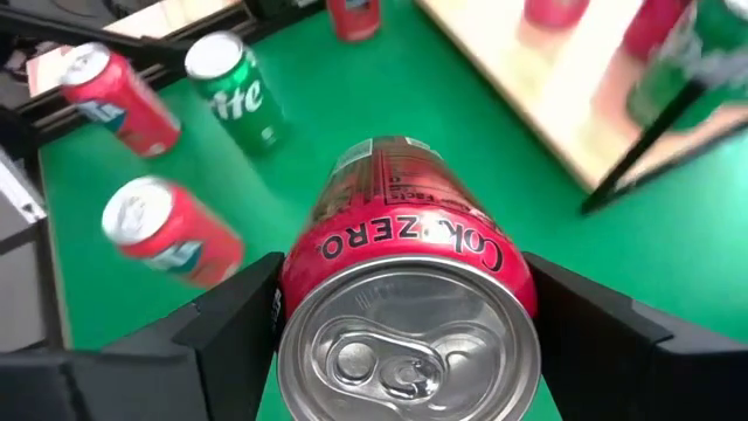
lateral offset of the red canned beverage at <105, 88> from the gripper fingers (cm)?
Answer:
Best guess: 27cm to the left.
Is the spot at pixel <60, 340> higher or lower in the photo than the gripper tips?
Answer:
The spot at pixel <60, 340> is lower in the photo.
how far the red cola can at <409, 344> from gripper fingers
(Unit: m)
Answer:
roughly 0.03m
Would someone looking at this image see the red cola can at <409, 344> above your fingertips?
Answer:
No.
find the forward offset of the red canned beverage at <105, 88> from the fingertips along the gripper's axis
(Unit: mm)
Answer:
285mm.
